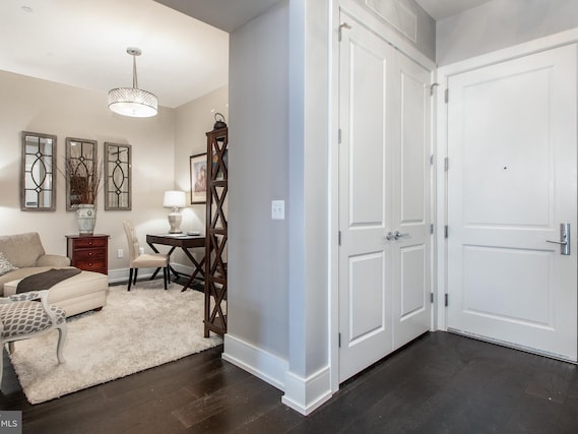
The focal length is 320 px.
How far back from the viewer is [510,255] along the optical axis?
274 centimetres

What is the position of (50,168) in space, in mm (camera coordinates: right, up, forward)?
(-3341, 681, 4404)

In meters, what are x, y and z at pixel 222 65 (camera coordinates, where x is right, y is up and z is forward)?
(-0.83, 1.90, 4.04)

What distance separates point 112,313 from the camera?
3429 mm

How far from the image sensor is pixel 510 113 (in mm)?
2716

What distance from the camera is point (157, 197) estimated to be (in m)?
5.50

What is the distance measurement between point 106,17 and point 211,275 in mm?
2558

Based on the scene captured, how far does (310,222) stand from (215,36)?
253 cm

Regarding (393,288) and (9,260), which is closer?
(393,288)

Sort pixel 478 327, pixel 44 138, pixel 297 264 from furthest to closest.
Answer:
pixel 44 138
pixel 478 327
pixel 297 264

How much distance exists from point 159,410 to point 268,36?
2.40 m

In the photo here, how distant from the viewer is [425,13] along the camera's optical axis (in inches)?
116

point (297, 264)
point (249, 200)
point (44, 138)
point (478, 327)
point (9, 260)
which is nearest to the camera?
point (297, 264)

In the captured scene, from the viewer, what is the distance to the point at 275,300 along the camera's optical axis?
6.95 ft

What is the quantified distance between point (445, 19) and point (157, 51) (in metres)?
2.97

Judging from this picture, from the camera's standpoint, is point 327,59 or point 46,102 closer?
point 327,59

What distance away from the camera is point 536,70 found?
2600mm

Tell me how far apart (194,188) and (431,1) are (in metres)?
3.90

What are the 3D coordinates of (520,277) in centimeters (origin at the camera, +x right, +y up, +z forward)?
(186, -49, 268)

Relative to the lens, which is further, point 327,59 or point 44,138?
point 44,138

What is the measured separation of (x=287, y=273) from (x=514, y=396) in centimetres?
155

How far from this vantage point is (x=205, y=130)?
5.04 m

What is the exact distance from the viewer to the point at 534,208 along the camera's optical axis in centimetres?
261
